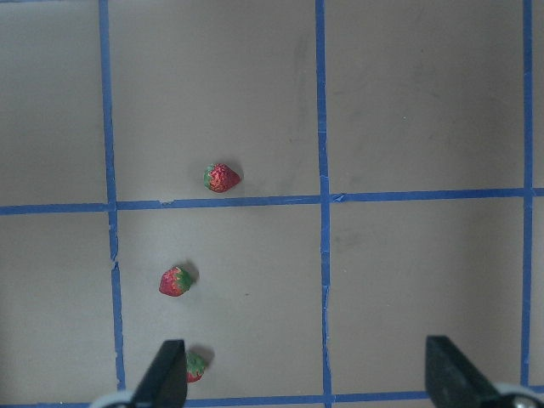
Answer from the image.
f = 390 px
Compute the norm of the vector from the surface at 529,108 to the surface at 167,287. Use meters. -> Roughly 0.456 meters in a straight line.
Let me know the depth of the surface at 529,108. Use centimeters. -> Depth: 44.9 centimeters.
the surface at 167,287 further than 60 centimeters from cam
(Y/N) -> N
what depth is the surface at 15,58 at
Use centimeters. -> It's 43.8 centimeters away.
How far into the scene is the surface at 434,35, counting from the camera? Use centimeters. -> I'd say 44.2 centimeters.
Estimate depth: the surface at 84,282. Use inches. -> The depth is 17.9 inches.
